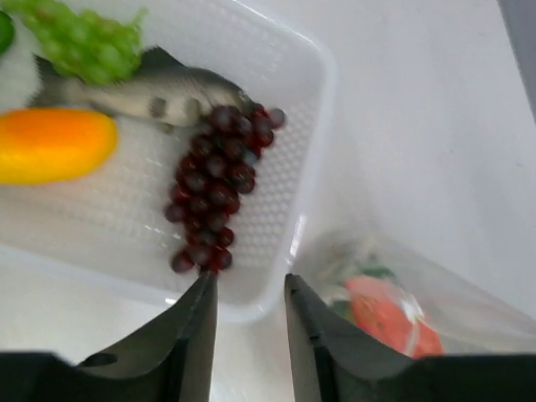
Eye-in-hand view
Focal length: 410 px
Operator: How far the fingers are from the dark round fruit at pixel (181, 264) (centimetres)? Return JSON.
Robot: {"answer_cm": 21.7}
